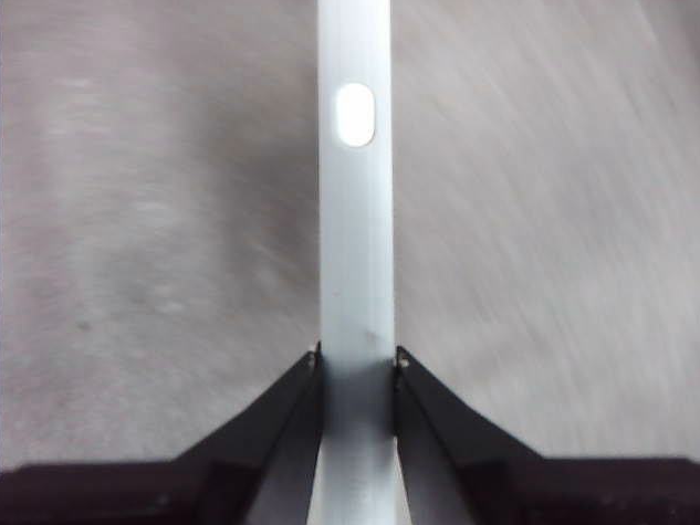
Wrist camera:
| measured depth of the surface at (x=296, y=272) | 27.0 cm |
| nearer to lens (the surface at (x=155, y=302) / the surface at (x=683, y=138)) | the surface at (x=155, y=302) |
| measured depth of the surface at (x=377, y=337) | 11.7 cm |
| the surface at (x=58, y=419) compared to the surface at (x=614, y=93), nearer | the surface at (x=58, y=419) |
| est. distance the surface at (x=614, y=93) to the surface at (x=58, y=419) | 35.9 cm |
| the surface at (x=163, y=235) depth value | 26.9 cm |
| distance the surface at (x=296, y=272) to the surface at (x=377, y=337) | 15.8 cm |
